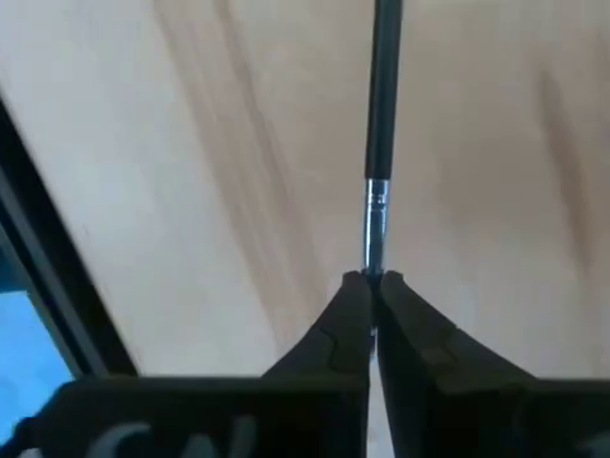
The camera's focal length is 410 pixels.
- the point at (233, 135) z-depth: 14.5 cm
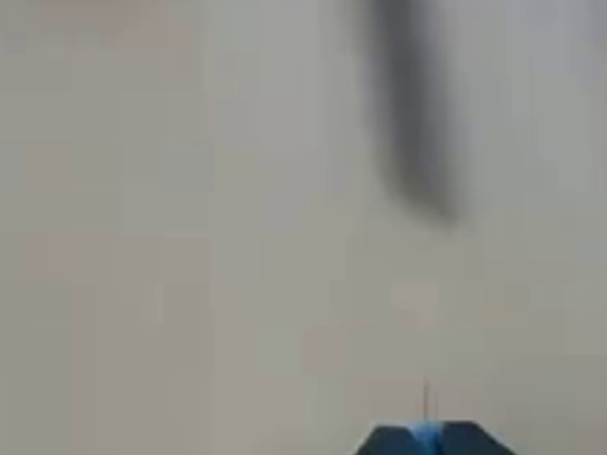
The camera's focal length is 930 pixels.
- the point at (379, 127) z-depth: 19.3 cm
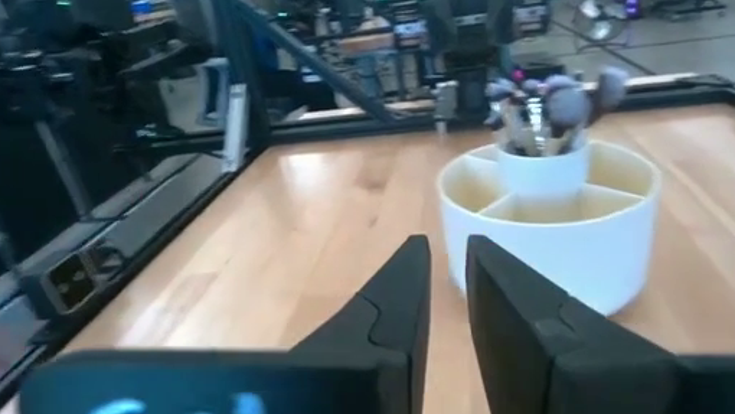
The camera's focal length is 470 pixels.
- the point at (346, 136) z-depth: 71.0 cm
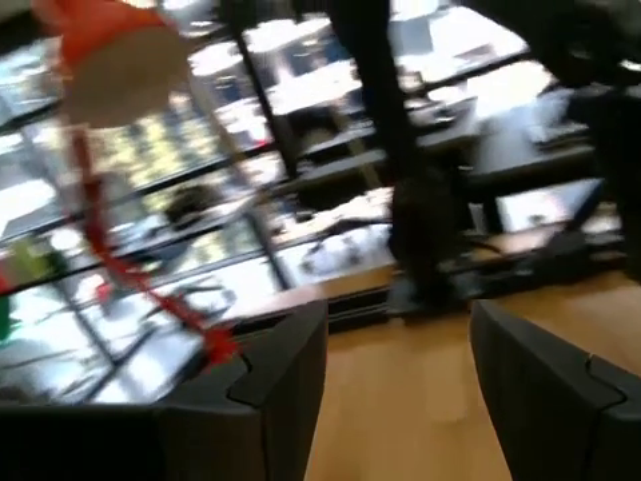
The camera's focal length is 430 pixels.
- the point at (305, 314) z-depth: 9.4 cm
